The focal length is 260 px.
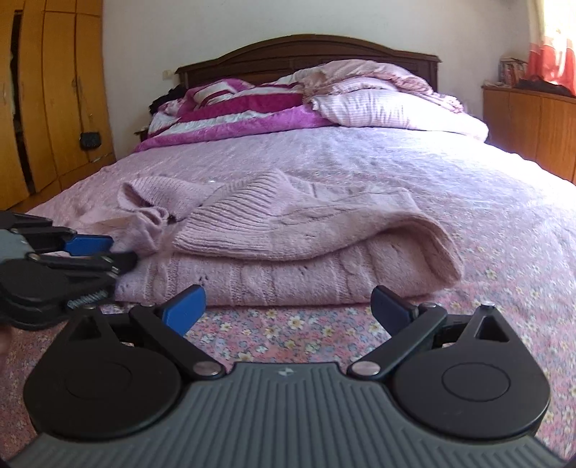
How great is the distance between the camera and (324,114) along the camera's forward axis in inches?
44.19

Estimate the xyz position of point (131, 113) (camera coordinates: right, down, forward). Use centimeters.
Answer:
(-154.1, -108.4, 215.3)

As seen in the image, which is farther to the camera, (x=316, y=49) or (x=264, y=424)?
(x=316, y=49)

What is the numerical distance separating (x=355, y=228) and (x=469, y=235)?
16.2 centimetres

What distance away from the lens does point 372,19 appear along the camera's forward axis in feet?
5.33

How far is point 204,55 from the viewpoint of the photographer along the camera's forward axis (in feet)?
6.18

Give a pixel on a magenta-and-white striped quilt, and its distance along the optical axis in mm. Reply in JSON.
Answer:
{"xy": [233, 112], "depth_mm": 1553}

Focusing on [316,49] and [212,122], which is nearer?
[212,122]

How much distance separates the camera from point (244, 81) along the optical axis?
1900 mm

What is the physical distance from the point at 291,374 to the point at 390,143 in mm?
860

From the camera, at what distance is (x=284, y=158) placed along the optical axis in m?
0.64

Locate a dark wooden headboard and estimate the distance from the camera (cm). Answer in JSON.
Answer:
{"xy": [306, 49], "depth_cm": 176.6}

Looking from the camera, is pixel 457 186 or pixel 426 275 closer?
pixel 426 275

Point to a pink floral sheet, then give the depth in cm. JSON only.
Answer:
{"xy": [269, 331], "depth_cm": 16.4}

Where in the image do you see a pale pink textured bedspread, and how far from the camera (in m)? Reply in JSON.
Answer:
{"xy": [360, 162], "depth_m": 0.559}

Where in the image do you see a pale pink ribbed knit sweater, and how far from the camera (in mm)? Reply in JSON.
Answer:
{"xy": [288, 230], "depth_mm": 218}

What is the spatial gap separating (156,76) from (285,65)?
47.34 inches

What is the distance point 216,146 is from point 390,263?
948 millimetres

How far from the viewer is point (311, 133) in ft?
3.35

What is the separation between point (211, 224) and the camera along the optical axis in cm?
22.4

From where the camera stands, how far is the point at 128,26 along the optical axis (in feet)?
5.63

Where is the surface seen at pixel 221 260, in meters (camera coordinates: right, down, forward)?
(-0.051, 0.029, 0.203)
